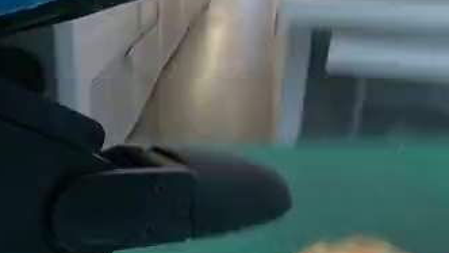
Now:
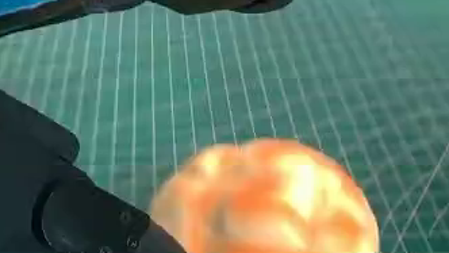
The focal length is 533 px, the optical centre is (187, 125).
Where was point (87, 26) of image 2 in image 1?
hidden
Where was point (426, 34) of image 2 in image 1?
[414, 200]
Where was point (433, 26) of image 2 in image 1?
[418, 195]
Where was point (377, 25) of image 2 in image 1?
[378, 192]
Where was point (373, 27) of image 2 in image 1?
[376, 194]
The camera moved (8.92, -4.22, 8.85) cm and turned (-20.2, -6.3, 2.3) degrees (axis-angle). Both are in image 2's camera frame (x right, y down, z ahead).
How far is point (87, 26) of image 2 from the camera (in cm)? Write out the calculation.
Match in image 1: hidden, so can't triangulate
Depth by eye ≈ 33.2 cm
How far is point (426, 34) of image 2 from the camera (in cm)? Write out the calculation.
Match in image 1: (414, 200)
Lens distortion: small
With the camera's turn undone = (414, 200) rotated by (20.2, 6.3, -2.3) degrees = (491, -3)
Parallax in x = 491 − 426 = 65 px
Pixels from centre = 491 − 187 = 304 px
Depth = (focal length × move right − pixels from centre × move ahead) ÷ parallax = (533 × 8.92 − 304 × 8.85) ÷ 65 = (4754.36 − 2690.4) ÷ 65 = 2063.96 ÷ 65 = 31.8 cm
